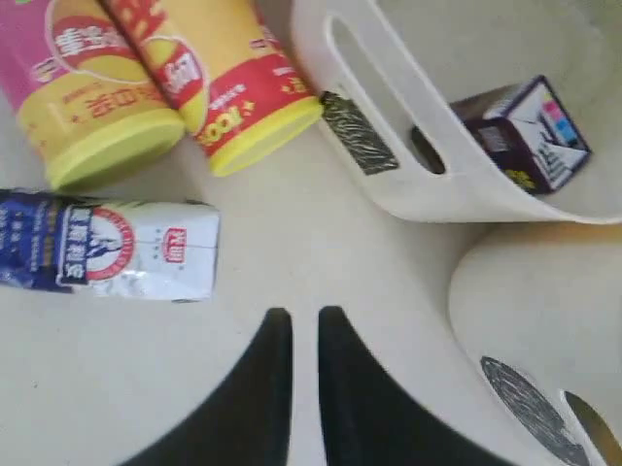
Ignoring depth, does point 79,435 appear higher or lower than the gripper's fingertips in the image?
Lower.
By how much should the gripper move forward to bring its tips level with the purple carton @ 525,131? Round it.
Around 5 inches.
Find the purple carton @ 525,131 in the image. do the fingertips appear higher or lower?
Lower.
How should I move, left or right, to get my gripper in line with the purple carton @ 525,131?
Right.
